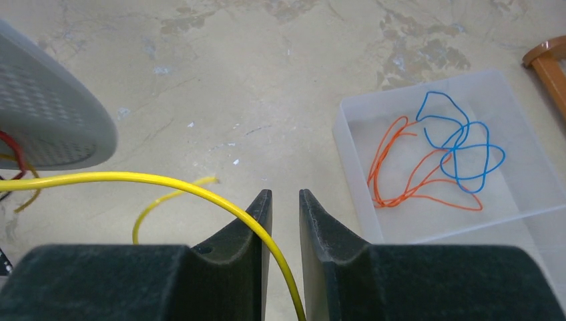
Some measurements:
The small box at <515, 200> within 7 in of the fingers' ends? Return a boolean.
False
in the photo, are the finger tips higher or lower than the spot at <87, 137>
The finger tips are lower in the photo.
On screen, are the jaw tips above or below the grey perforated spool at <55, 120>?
In the photo, the jaw tips are below the grey perforated spool at <55, 120>.
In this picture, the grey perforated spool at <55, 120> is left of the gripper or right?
Confirmed: left.
